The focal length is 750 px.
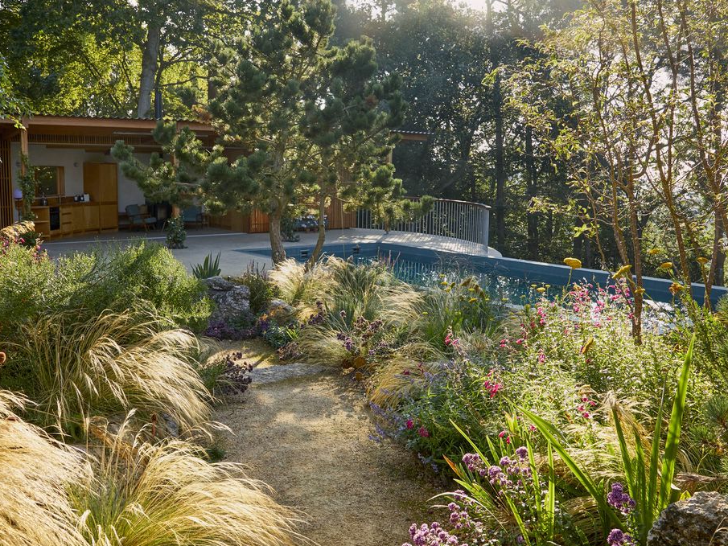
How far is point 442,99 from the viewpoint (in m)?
22.8

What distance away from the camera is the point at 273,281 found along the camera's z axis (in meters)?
8.51

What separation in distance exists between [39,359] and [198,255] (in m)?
9.62

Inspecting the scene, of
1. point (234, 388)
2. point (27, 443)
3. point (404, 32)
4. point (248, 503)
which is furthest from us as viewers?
point (404, 32)

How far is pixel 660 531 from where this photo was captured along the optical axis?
7.28ft

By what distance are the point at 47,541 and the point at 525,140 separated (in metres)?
22.1

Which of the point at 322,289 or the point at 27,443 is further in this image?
the point at 322,289

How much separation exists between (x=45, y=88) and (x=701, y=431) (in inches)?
852

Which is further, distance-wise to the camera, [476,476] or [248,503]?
[476,476]

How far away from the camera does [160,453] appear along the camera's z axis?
323cm

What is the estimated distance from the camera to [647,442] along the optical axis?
2959 mm

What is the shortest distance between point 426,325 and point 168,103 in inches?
864

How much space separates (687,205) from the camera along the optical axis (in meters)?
5.62

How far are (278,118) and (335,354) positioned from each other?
14.6ft

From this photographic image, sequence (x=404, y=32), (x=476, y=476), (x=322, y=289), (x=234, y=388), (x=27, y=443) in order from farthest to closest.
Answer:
(x=404, y=32) > (x=322, y=289) > (x=234, y=388) > (x=476, y=476) > (x=27, y=443)

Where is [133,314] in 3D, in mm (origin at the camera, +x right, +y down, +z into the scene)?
(-1508, 269, 4889)

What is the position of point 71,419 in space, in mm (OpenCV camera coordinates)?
(-1504, 752, 3819)

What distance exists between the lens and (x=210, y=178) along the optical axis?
29.4 feet

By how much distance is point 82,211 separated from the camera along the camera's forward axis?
1651cm

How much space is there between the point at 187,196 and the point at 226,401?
5463mm

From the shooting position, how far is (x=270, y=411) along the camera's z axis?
16.5 feet

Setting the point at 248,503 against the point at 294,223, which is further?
the point at 294,223

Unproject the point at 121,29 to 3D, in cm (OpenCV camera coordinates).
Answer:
(-649, -651, 1993)
